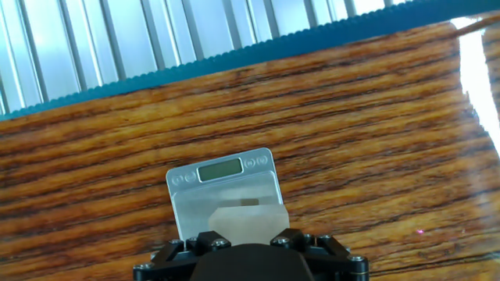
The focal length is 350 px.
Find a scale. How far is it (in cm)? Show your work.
Location: (231, 180)
Edges: (173, 205), (278, 181)
Apparent size = √((278 - 173)² + (205 - 181)²) = 108 px
Real size ≈ 10.5 cm
Depth = focal length · real size / apparent size = 350 · 10.5 / 108 = 34.0 cm
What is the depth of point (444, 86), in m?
0.362
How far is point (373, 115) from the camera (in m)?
0.360
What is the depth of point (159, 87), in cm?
35.2
